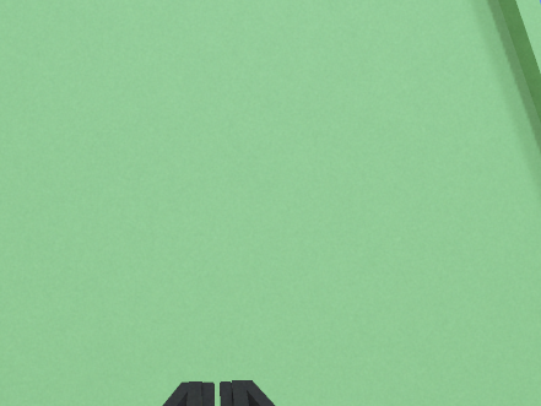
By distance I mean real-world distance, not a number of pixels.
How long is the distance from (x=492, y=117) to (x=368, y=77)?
42mm

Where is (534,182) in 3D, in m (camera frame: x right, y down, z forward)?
(0.084, -0.006, 0.206)

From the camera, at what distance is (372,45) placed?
192mm

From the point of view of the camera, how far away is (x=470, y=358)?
214 millimetres

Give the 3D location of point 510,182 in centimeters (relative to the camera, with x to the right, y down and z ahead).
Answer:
(7.6, -0.6, 20.5)

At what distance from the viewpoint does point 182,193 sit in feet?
0.627

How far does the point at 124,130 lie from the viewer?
7.30 inches

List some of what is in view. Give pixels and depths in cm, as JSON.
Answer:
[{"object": "tray", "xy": [146, 222], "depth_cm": 19.1}]

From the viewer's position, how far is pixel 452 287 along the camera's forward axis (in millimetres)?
209

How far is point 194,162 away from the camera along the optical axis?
190mm

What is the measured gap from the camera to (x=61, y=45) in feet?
0.587

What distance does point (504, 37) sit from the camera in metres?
0.197
